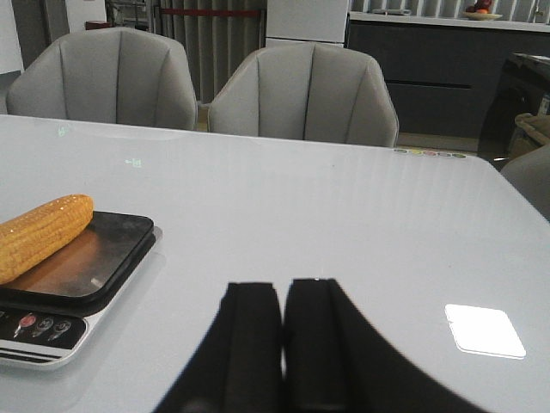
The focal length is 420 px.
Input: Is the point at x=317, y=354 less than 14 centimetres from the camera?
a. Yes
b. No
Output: a.
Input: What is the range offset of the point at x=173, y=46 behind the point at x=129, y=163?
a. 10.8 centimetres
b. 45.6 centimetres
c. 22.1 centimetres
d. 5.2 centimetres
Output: b.
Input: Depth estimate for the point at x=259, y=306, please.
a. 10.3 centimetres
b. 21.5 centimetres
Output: a.
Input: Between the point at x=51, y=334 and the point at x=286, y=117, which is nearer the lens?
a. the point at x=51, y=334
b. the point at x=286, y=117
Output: a.
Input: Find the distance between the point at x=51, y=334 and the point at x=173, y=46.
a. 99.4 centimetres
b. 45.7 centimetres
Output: a.
